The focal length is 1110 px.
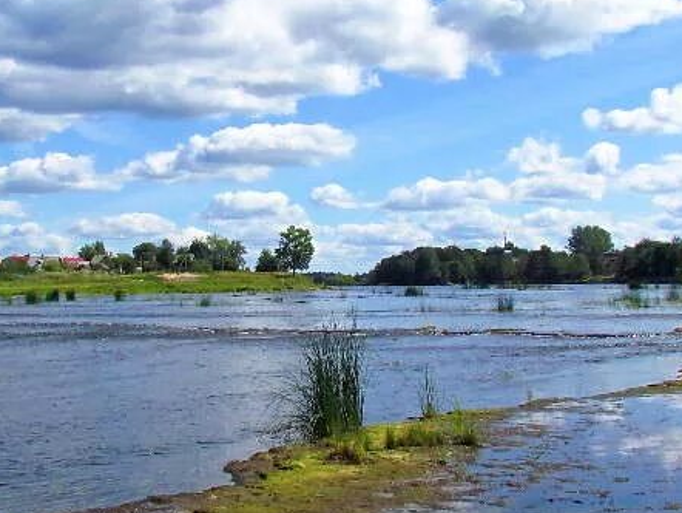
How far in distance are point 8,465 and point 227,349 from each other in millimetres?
25800

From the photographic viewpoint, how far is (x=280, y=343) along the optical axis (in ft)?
152

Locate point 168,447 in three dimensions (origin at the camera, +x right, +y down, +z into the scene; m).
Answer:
(-3.04, 3.37, 19.46)

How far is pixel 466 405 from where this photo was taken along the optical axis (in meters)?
25.3

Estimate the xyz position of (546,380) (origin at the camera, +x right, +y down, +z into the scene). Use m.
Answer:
(5.72, 3.48, 31.21)

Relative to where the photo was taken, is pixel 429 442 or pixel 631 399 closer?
pixel 429 442

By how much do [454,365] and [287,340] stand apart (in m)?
12.9

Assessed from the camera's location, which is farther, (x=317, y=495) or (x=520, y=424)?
(x=520, y=424)

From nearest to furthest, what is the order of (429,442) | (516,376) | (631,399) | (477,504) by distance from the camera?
1. (477,504)
2. (429,442)
3. (631,399)
4. (516,376)

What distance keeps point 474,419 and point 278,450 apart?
4857mm

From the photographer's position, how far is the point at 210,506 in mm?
13507

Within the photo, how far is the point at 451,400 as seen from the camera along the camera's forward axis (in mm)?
26331

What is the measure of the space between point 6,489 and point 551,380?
1870 centimetres

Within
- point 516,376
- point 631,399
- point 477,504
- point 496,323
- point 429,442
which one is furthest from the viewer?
point 496,323

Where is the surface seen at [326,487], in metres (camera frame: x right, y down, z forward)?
(-0.20, 3.05, 14.64)

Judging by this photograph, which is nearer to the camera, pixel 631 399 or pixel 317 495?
pixel 317 495

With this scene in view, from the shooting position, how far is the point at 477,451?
1753 centimetres

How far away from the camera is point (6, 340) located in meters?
50.1

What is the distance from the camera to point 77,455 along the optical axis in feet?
61.4

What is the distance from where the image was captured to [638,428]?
1975cm

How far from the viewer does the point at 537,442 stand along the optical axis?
60.5 ft

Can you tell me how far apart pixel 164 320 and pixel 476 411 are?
1910 inches

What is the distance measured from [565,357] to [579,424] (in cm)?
1885
